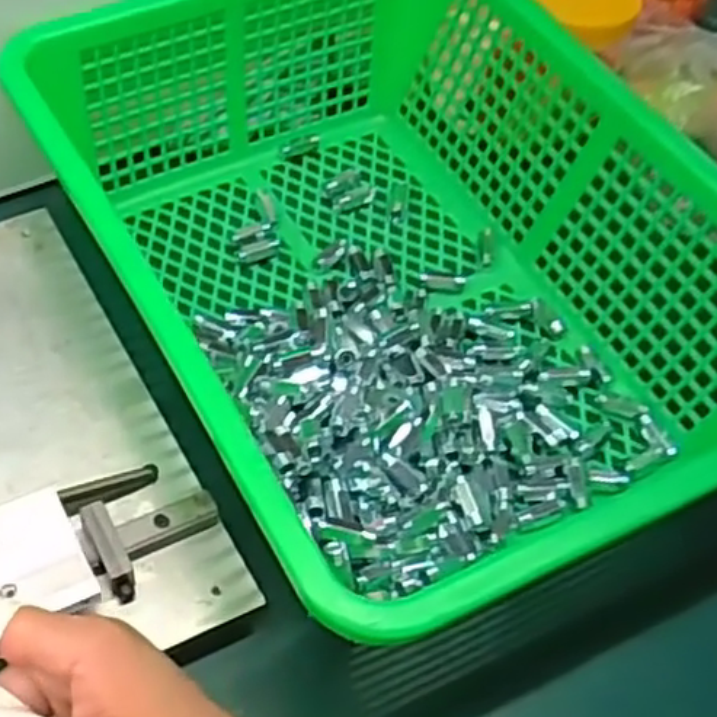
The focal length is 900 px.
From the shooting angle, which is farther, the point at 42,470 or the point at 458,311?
the point at 458,311

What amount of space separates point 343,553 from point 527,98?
1.033 ft

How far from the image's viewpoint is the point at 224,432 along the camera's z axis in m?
0.38

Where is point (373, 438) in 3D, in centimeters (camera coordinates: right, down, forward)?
(0.5, 4.2, 47.0)

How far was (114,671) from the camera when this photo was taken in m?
0.31

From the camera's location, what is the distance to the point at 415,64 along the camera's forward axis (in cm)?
65.9

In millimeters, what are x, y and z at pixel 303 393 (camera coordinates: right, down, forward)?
(-31, 19, 475)

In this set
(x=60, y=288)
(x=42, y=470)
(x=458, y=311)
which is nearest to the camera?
(x=42, y=470)

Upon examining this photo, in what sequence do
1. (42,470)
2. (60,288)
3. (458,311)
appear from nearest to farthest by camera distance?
(42,470)
(60,288)
(458,311)

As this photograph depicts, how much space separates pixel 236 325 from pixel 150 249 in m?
0.09

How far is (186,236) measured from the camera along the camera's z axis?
594mm

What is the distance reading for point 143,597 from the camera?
1.350 feet

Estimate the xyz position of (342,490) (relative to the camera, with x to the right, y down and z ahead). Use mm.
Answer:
(-10, 66, 449)

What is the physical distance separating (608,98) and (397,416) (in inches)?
8.35

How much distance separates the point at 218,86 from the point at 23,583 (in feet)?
1.18

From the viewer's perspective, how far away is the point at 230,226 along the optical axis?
60.5 centimetres

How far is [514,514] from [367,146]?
293mm

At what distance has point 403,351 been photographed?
21.28 inches

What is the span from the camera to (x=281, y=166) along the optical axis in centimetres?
64.2

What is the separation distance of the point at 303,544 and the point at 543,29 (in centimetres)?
36.5

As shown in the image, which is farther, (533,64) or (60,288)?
(533,64)

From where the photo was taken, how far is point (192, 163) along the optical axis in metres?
0.62
